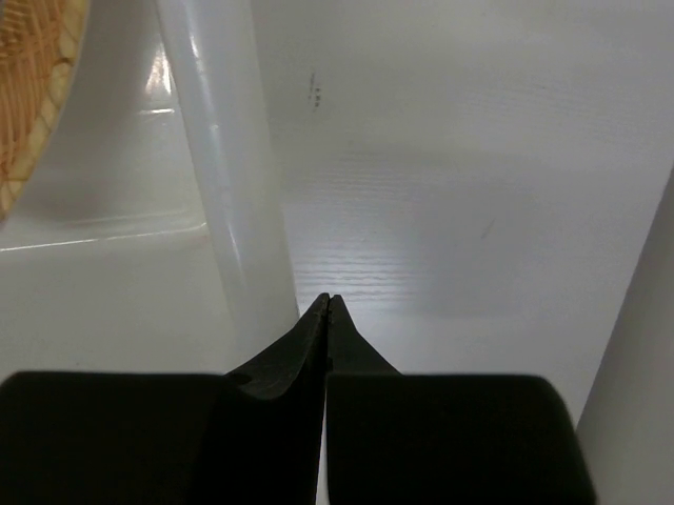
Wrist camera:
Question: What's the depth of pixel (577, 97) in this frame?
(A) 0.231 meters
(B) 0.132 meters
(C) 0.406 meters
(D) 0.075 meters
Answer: A

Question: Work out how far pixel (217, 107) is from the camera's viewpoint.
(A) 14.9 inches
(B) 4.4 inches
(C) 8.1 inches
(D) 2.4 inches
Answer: C

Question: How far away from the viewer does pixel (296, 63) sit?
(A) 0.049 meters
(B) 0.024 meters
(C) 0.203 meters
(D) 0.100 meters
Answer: C

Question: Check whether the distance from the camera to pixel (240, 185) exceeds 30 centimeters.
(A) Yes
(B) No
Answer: B

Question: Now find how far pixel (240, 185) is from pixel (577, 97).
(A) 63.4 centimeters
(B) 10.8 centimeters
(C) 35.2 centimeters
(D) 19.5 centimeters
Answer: D

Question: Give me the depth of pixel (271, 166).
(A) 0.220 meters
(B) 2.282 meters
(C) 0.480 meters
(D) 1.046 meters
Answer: A

